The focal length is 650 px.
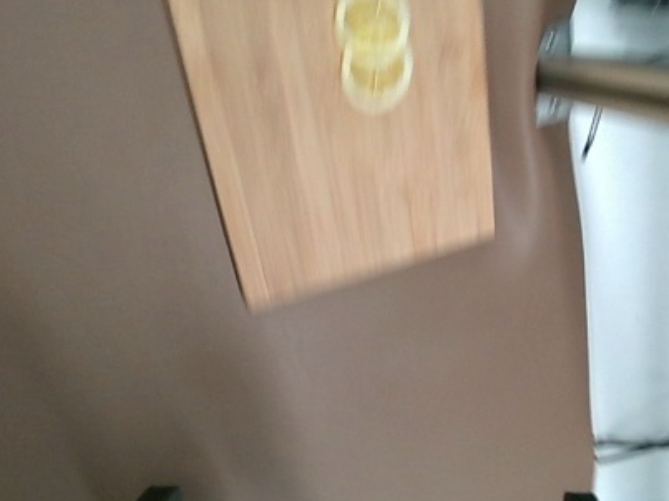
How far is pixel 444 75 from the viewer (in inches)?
20.83

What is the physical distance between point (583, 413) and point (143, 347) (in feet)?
1.658

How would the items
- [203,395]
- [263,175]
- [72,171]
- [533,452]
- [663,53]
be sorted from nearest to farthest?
[72,171]
[263,175]
[203,395]
[663,53]
[533,452]

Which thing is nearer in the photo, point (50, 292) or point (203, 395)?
point (50, 292)

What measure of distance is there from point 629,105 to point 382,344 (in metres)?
0.300

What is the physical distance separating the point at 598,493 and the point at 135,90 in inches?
28.65

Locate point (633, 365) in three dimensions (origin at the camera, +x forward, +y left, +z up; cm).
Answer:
(74.3, -36.5, -14.1)

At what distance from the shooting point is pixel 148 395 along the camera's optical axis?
544mm

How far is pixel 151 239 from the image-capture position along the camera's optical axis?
505 mm

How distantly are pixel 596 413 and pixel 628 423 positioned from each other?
6.3cm

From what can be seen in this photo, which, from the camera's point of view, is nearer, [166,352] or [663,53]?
[166,352]

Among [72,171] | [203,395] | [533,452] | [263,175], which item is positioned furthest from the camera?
[533,452]

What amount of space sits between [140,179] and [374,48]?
0.200 m

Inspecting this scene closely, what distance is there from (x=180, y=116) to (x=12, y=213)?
5.14 inches

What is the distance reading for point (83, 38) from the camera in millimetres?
449

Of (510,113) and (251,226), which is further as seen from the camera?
(510,113)

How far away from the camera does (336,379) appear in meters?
0.599

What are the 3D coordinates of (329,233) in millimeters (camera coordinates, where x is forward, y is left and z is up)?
(542, 3, 14)

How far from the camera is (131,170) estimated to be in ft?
1.591

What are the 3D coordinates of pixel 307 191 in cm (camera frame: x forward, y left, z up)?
(52.4, 2.0, 4.6)

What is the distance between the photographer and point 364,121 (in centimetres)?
51.9

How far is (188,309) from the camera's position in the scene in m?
0.532

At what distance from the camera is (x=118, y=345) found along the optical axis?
20.59 inches
